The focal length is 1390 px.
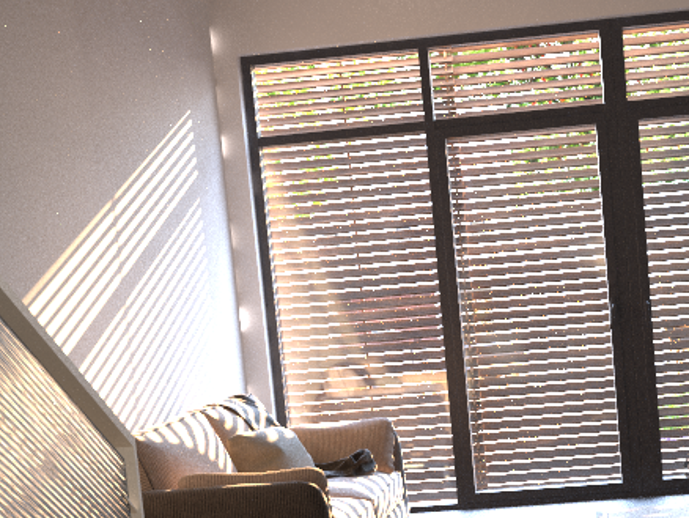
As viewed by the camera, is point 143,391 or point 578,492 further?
point 578,492

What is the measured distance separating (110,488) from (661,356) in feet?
18.8

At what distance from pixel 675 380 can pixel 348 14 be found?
299 centimetres

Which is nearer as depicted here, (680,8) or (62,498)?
(62,498)

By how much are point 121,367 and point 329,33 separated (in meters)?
3.04

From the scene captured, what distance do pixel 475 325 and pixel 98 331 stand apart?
312 centimetres

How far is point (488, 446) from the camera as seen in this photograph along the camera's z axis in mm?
8719

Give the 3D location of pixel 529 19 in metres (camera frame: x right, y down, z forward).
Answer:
(1.11, -1.41, 8.55)

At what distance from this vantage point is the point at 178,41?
813cm

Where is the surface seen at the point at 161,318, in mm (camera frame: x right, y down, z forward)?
(-925, 310, 7200)

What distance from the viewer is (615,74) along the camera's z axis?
8555 mm

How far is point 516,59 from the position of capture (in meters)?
8.73

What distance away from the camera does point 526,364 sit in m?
8.68

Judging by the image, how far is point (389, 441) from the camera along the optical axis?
7.31 meters

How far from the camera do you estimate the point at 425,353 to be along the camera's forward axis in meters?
8.79

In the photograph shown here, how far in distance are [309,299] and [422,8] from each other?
6.23 feet

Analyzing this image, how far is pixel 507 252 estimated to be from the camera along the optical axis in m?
8.72

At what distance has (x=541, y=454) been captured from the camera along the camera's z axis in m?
8.66

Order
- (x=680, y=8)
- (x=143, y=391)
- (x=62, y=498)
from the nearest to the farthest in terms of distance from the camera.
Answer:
(x=62, y=498), (x=143, y=391), (x=680, y=8)

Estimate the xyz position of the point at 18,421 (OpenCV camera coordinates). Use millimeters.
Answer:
(-673, 337, 2932)

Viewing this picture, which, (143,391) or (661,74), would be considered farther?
(661,74)

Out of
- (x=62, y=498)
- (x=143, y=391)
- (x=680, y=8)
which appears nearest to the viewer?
(x=62, y=498)

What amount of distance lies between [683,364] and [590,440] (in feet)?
2.44
